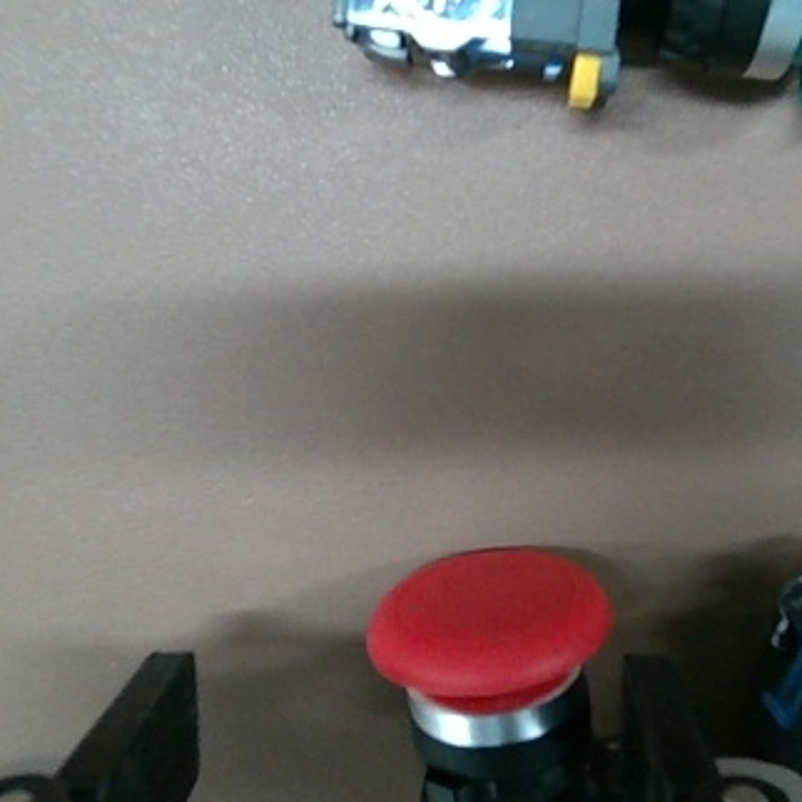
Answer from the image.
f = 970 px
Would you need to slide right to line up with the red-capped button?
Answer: yes
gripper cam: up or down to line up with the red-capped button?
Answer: up
